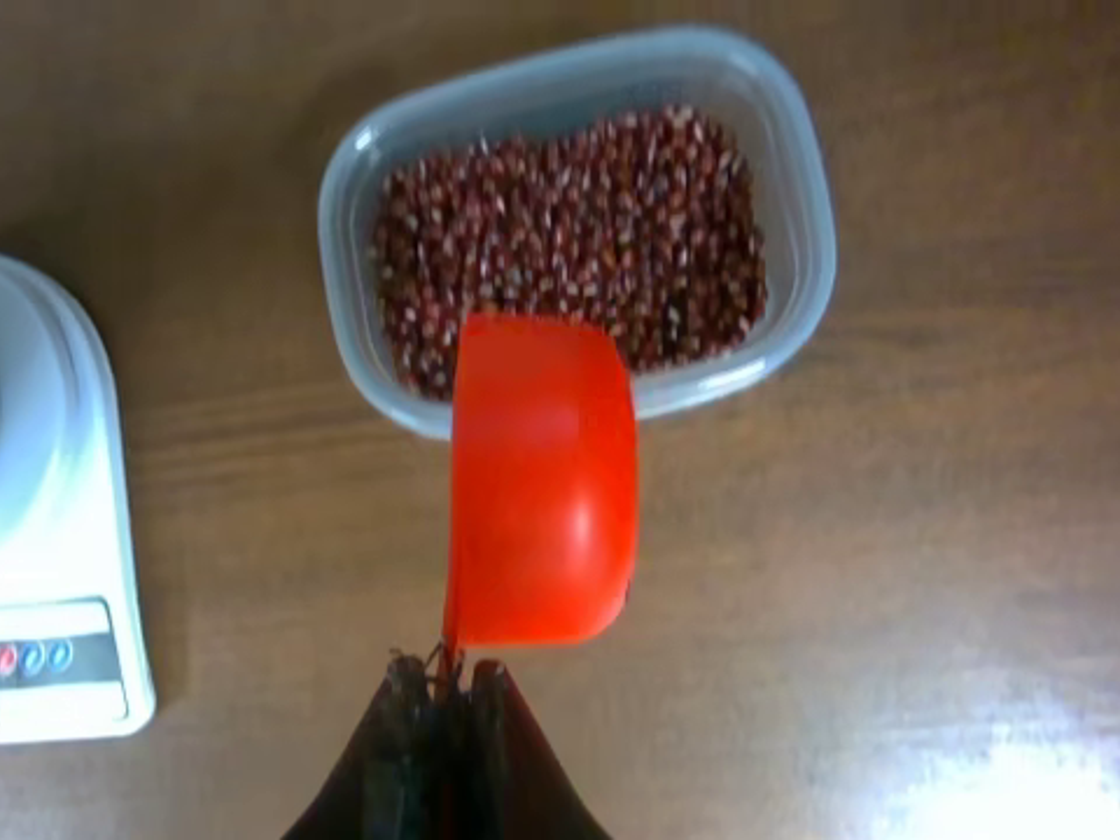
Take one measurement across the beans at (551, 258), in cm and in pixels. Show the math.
Real size ≈ 13.7 cm
Edge pixels: (376, 297), (756, 214)
Apparent size = √((756 - 376)² + (297 - 214)²) = 389 px
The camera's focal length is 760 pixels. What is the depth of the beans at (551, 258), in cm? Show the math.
Distance from the camera = focal length · real size / apparent size = 760 · 13.7 / 389 = 26.8 cm
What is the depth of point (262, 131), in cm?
34.3
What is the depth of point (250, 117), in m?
0.345
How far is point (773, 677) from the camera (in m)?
0.293
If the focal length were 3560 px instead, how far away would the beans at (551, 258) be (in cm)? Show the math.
Distance from the camera = focal length · real size / apparent size = 3560 · 13.7 / 389 = 125.4 cm
